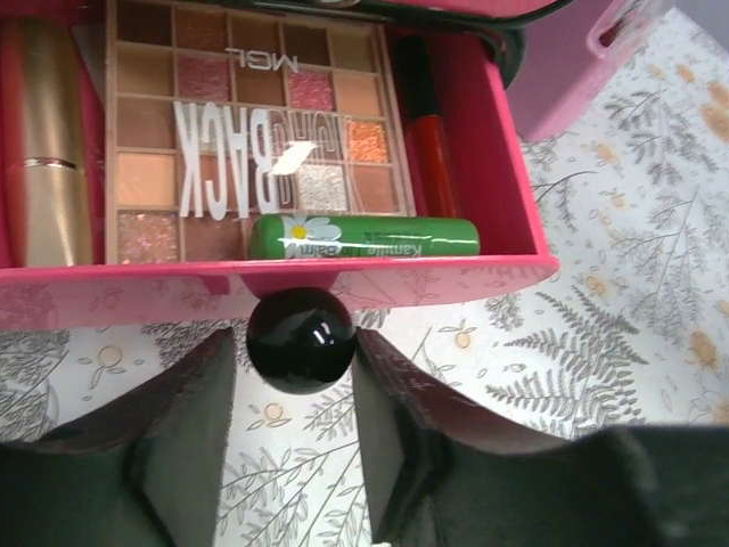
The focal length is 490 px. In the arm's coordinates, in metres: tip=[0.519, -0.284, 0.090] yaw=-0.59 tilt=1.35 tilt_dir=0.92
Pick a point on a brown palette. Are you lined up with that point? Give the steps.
Brown palette: pixel (252, 108)
Where the gripper would land if lowered vertically: (292, 340)
Gap right in the image ≈ -0.018 m
Gap up in the image ≈ 0.074 m
Image right, in the arm's axes = (cos(yaw), sin(yaw)) = (cos(-0.59), sin(-0.59)) = (0.831, -0.556)
Image up, in the arm's axes = (-sin(yaw), cos(yaw)) = (0.556, 0.831)
Move = gap right × image right + gap up × image up = -0.018 × (0.831, -0.556) + 0.074 × (0.556, 0.831) = (0.026, 0.072) m
Goal = tip + move = (0.519, -0.284) + (0.026, 0.072) = (0.545, -0.212) m
Distance to move = √(0.026² + 0.072²) = 0.077 m
Lined up (within 0.02 m)? 0.077 ≥ 0.02, so no
